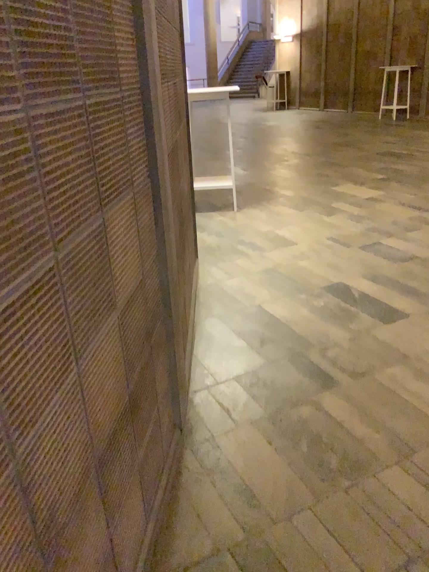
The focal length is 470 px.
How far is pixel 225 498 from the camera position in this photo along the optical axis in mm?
1646

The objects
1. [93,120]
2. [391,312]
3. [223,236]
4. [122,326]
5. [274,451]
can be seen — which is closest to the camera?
[93,120]

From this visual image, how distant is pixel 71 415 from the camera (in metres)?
0.95

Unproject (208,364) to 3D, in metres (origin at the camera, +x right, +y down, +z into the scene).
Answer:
(-0.03, 0.43, 2.39)

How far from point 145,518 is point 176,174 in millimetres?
1932

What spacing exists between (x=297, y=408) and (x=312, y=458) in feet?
0.93

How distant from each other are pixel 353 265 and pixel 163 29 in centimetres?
236

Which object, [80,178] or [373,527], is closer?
[80,178]

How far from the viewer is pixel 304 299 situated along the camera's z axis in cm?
300

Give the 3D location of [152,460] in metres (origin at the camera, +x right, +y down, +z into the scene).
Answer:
(-0.21, 0.60, 1.58)

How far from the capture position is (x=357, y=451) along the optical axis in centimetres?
182

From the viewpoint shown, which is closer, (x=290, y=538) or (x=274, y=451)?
(x=290, y=538)

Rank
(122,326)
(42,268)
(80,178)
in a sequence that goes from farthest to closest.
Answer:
1. (122,326)
2. (80,178)
3. (42,268)

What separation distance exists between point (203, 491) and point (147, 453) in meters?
0.29

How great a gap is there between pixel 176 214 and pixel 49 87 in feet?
6.28

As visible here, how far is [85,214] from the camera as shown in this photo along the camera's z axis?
1005mm

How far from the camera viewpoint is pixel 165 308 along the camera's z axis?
1736 mm

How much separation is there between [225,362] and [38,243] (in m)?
1.71

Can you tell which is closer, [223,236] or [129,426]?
[129,426]

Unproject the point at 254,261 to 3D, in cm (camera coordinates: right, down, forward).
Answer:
(31, -14, 362)

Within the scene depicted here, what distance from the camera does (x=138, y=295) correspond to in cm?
142

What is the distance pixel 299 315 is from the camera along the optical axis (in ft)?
9.24

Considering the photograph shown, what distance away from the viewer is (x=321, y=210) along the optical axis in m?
4.70
